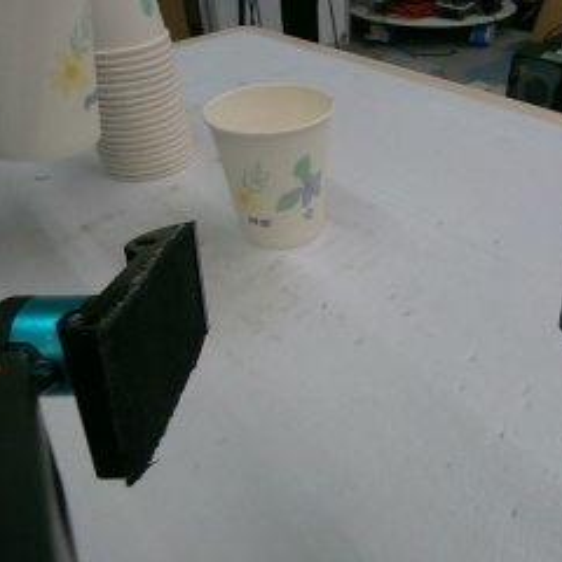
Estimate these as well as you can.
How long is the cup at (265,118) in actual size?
approximately 3.9 inches
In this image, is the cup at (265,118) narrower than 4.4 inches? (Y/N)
Y
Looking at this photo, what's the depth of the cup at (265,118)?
approximately 12.4 inches
